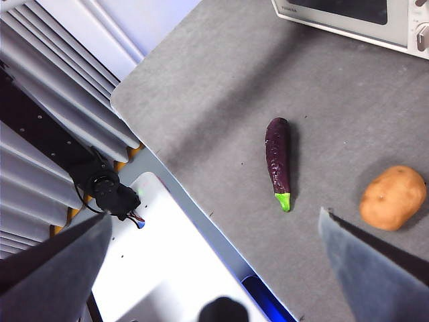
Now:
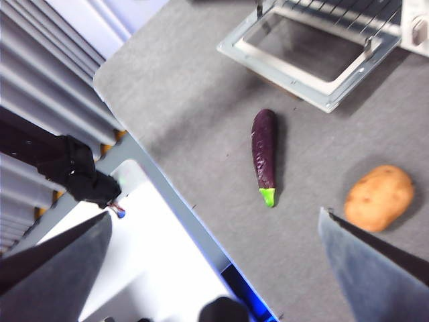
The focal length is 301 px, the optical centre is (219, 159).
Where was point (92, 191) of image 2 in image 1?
[114, 200]
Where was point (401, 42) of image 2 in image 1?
[407, 48]
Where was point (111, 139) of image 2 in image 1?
[124, 156]
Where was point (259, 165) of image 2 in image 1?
[273, 171]
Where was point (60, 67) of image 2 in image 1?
[77, 89]
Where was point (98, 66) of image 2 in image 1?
[111, 85]
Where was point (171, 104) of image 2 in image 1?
[186, 117]
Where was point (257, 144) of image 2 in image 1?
[271, 151]
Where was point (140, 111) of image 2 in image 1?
[156, 125]
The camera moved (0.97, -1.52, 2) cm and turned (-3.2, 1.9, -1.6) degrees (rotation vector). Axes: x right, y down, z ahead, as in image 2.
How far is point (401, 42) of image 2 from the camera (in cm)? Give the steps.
Same point in image 1: (407, 48)
Lens distortion: small
With the camera's turn undone = (407, 48) rotated by (3.2, -1.9, 1.6) degrees = (401, 36)
Parallax in y = 36 - 42 = -6 px, too small to triangulate
Depth ~ 45.7 cm
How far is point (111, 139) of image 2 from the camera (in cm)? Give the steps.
Same point in image 1: (124, 156)
Lens distortion: small
With the camera's turn undone = (124, 156) rotated by (3.2, -1.9, 1.6) degrees = (113, 136)
Parallax in y = 136 - 139 = -3 px, too small to triangulate
Depth ~ 181.3 cm
